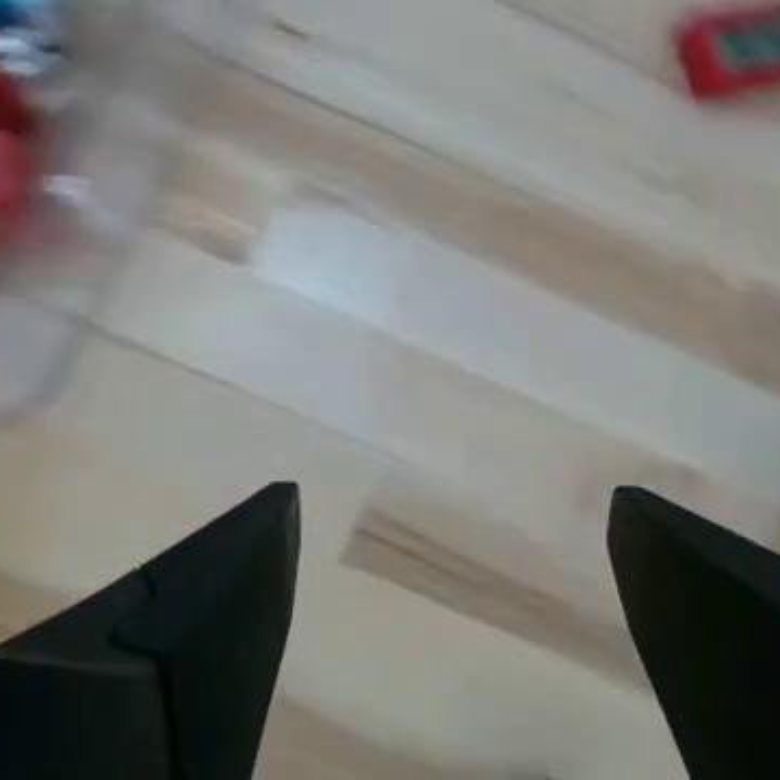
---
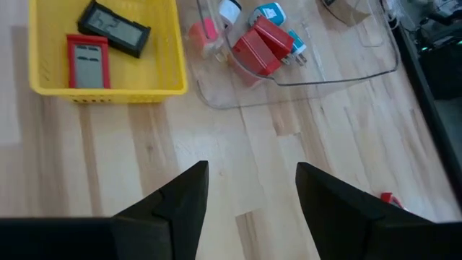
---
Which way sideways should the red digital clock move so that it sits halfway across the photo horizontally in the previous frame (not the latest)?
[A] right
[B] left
[B]
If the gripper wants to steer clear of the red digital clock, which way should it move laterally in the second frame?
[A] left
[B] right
[B]
